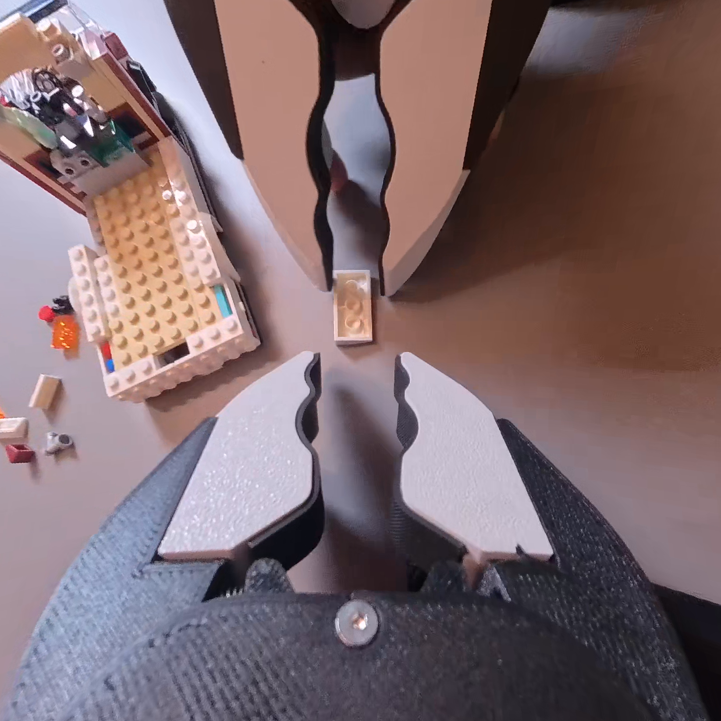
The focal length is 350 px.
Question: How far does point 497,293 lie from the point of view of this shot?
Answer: The camera is 5.9 inches from point 497,293.

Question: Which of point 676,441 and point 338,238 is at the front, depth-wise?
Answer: It's point 676,441.

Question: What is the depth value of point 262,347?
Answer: Around 6.3 inches.

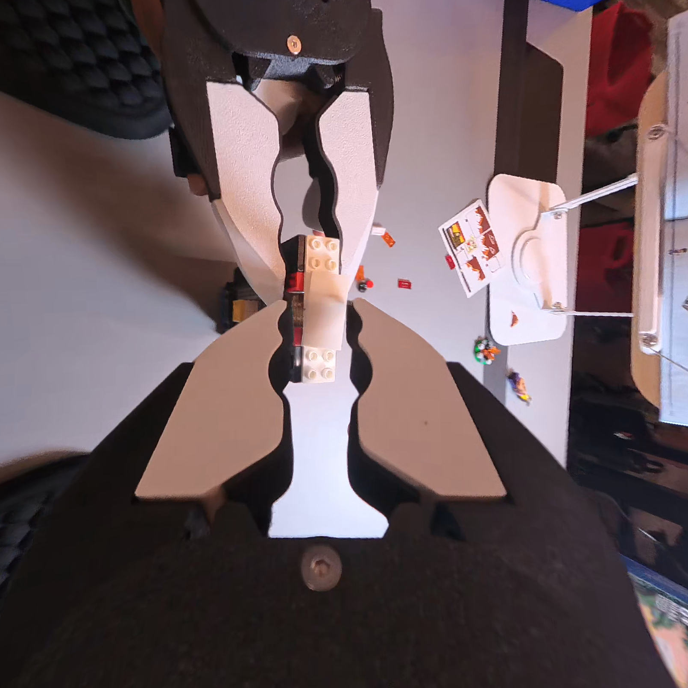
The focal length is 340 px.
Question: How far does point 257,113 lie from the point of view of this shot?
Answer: The camera is 5.0 inches from point 257,113.

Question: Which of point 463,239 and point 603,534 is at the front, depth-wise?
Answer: It's point 603,534.

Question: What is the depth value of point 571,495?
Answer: Around 2.7 inches.

